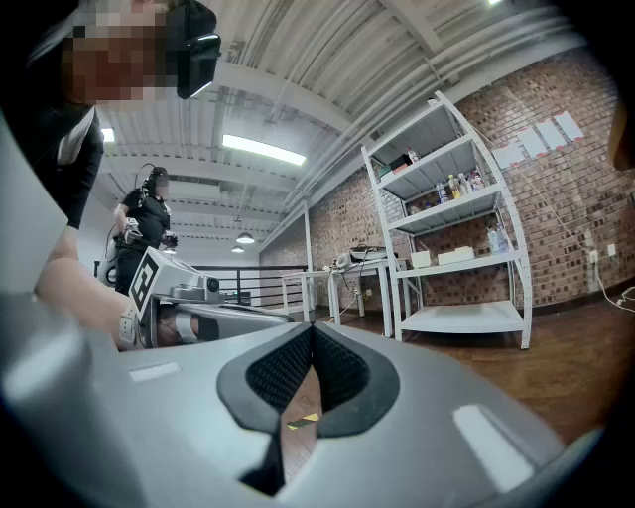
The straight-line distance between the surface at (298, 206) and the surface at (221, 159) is 1.92m.
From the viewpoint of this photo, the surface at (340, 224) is 2.50m away.
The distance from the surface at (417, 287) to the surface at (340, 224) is 1.53m.
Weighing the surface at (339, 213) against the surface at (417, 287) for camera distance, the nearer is the surface at (417, 287).
